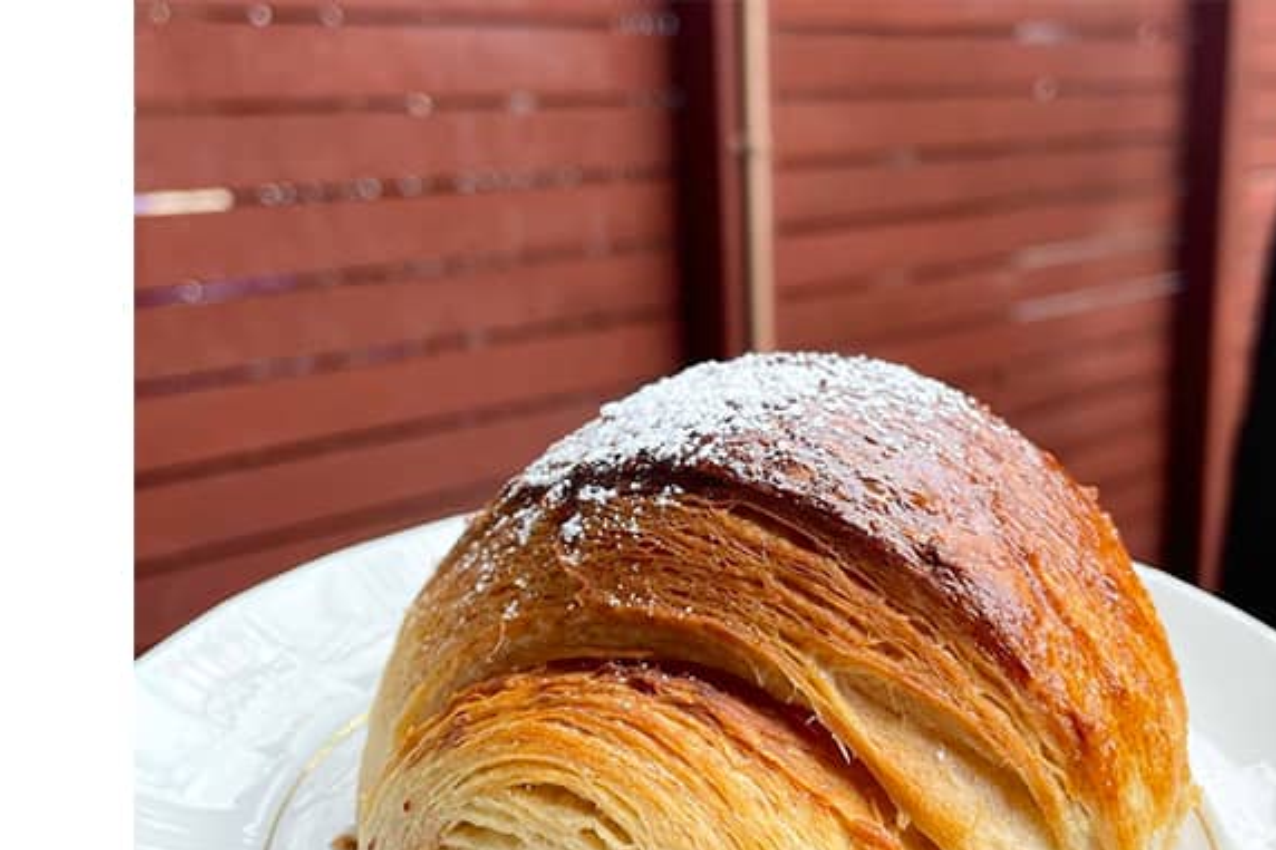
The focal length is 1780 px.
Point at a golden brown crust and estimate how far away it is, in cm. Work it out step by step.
Pixel: (817, 688)
Edges: (429, 585), (1187, 799)
Size in the image = √((1187 − 429)² + (799 − 585)²) = 788 px
True size ≈ 9.9 cm
Depth = focal length × true size / size in the image = 1780 × 9.9 / 788 = 22.4 cm
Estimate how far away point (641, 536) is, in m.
0.228
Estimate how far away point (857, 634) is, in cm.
21.9
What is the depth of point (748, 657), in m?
0.219
